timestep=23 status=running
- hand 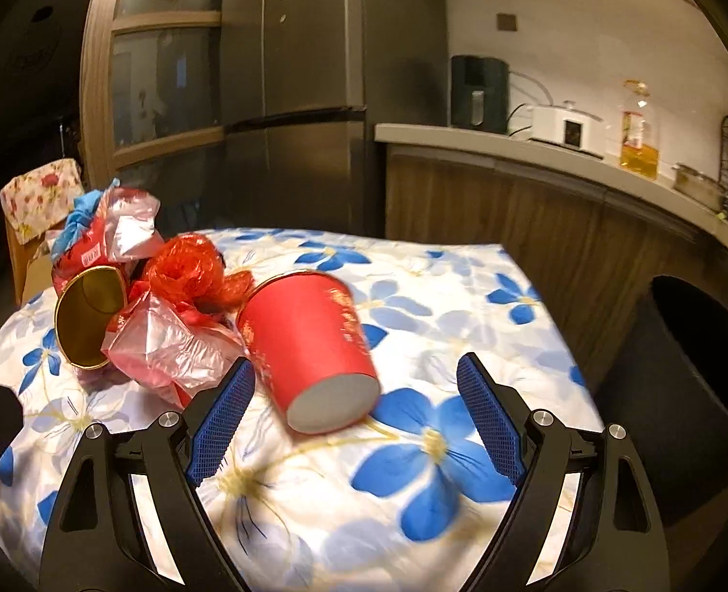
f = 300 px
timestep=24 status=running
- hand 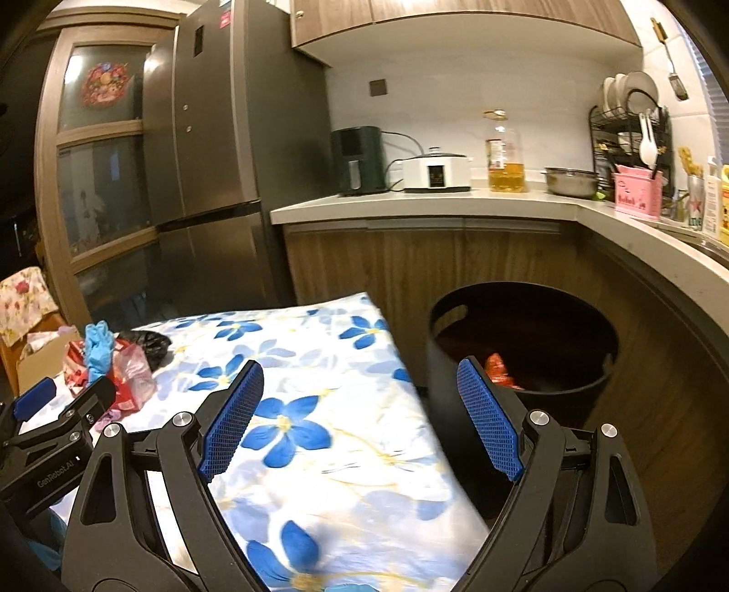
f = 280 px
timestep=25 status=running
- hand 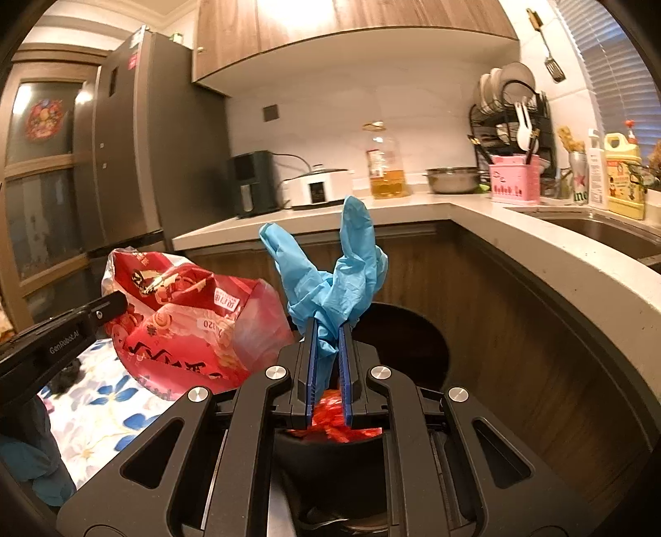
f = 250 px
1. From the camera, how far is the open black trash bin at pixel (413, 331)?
0.29 m.
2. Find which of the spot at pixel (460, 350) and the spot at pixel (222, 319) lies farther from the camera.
The spot at pixel (460, 350).
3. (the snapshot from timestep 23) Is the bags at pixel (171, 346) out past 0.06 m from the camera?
Yes.
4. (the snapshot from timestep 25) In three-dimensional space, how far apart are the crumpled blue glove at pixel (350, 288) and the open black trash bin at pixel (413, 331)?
0.21 m.
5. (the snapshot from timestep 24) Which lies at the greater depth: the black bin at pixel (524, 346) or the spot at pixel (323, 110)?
The spot at pixel (323, 110).
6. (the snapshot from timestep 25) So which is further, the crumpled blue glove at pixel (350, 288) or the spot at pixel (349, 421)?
The crumpled blue glove at pixel (350, 288).
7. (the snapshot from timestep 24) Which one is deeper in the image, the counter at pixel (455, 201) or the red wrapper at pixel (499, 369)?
The counter.
